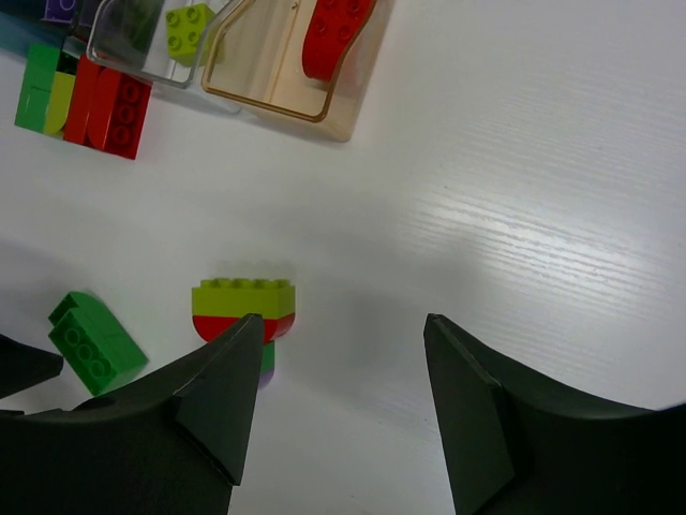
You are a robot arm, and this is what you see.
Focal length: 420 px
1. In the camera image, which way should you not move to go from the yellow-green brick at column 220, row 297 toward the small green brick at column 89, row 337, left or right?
right
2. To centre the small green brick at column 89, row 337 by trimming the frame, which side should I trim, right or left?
right
